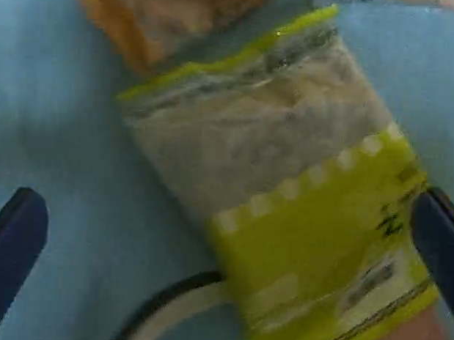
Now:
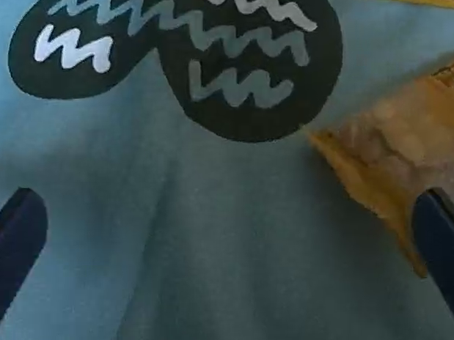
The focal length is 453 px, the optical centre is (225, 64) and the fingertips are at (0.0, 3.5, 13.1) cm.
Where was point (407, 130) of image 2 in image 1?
out of view
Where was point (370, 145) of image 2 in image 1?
out of view
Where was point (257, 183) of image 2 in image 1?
[30, 20]
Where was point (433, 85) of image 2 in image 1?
out of view
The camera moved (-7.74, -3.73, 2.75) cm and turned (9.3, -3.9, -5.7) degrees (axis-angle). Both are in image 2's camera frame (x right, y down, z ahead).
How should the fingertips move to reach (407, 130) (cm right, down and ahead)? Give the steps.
Match in image 1: out of view, so can't triangulate
Depth by eye ≈ 14.1 cm
Right of the camera ≈ 6.0 cm
Down from the camera ≈ 2.2 cm
Offset = (right, down, depth) - fingertips = (6.0, 2.2, 14.1) - (0.0, 3.5, 13.1) = (6.0, -1.3, 1.0) cm
Between the fingers? no
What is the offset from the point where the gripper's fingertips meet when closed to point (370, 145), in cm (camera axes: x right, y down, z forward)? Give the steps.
Match in image 1: out of view, so can't triangulate
Depth by eye ≈ 14.1 cm
Right of the camera ≈ 4.7 cm
Down from the camera ≈ 2.6 cm
Offset = (right, down, depth) - fingertips = (4.7, 2.6, 14.1) - (0.0, 3.5, 13.1) = (4.7, -0.9, 1.0) cm
Between the fingers? maybe
